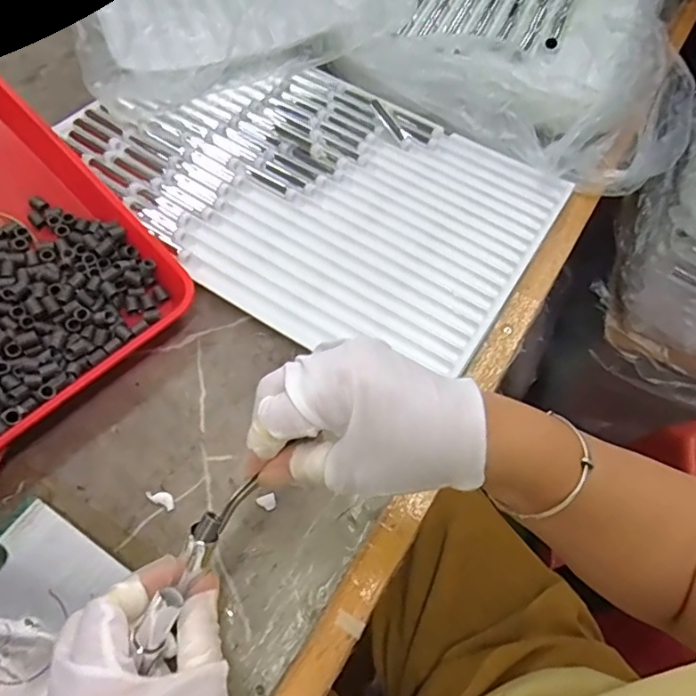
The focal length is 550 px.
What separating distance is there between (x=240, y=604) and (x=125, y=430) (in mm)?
166

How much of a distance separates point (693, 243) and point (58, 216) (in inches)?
27.86

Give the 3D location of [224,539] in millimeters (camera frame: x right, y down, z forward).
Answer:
(-92, 143, 407)

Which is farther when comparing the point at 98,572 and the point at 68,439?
the point at 68,439

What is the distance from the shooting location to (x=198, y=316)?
50.4cm

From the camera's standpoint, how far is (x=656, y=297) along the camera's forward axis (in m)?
0.736

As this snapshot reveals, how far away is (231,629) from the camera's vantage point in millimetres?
377

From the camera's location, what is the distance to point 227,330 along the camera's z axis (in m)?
0.495

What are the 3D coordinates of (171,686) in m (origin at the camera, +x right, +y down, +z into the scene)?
(-0.078, 0.149, 0.240)

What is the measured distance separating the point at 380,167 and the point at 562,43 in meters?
0.308

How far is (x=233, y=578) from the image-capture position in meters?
0.393

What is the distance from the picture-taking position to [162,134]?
23.17 inches

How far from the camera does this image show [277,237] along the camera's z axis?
0.532 m

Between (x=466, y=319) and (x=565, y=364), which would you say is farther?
(x=565, y=364)

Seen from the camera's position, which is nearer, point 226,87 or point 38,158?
point 38,158

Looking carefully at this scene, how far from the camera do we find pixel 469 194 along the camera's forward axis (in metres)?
0.581

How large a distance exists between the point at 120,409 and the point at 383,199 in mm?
324

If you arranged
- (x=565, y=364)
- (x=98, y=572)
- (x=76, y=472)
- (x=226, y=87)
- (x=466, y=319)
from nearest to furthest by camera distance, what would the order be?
(x=98, y=572)
(x=76, y=472)
(x=466, y=319)
(x=226, y=87)
(x=565, y=364)

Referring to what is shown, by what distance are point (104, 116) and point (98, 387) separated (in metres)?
0.319

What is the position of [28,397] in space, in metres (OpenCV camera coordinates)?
(-0.250, 0.039, 0.428)

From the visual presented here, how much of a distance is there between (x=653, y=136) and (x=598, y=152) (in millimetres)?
87

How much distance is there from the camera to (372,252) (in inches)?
20.79

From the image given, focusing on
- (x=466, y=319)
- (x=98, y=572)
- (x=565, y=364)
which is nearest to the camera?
(x=98, y=572)
